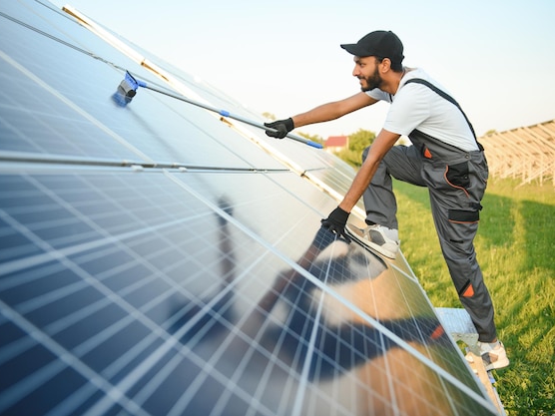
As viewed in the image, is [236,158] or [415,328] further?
[236,158]

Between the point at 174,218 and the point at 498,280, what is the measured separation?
5.84 m

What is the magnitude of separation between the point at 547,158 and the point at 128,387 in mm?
31489

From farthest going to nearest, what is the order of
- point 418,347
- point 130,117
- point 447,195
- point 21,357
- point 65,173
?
point 447,195
point 130,117
point 418,347
point 65,173
point 21,357

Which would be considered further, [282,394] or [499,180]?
[499,180]

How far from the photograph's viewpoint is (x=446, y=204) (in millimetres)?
3184

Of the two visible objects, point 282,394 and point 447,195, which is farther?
point 447,195

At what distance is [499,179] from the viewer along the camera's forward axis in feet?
97.9

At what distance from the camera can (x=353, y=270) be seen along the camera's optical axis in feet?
7.57

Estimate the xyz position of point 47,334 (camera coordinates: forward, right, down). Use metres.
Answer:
(0.63, -0.43, 0.24)

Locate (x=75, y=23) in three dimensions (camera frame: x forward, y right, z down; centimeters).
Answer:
(483, -287, -262)

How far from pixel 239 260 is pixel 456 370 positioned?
1199mm

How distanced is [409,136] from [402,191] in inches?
757

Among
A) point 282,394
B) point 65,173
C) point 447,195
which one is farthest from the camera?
point 447,195

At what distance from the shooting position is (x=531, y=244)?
25.2 ft

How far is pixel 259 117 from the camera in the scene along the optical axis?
9.37m

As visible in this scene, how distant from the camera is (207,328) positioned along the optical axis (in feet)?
3.04

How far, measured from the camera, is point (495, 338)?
309 centimetres

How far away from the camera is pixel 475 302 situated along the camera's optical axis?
3.08 metres

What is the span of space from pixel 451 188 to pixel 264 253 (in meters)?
2.22

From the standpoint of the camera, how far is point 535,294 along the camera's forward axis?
16.7 ft

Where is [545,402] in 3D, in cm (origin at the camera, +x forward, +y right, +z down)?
(316, 237, 172)

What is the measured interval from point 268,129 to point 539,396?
3.94 metres
